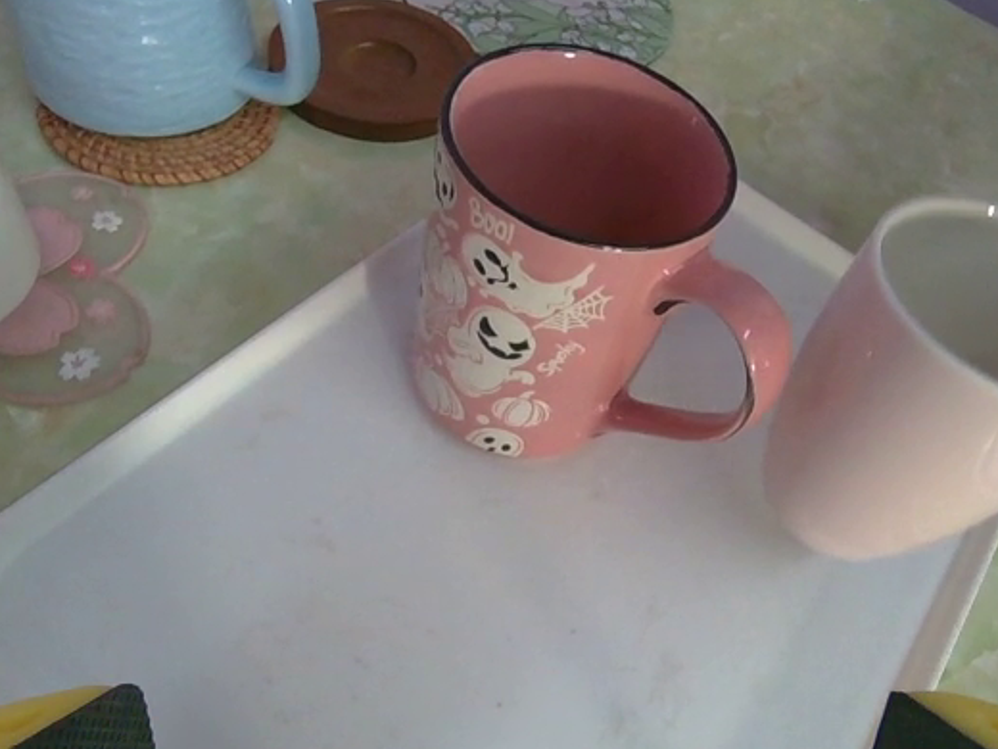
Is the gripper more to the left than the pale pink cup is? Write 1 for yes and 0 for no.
1
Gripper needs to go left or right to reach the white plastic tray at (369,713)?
left
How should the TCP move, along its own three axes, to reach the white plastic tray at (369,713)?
left: 4.4 centimeters, down: 11.6 centimeters, forward: 9.5 centimeters
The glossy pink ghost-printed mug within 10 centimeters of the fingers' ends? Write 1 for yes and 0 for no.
0
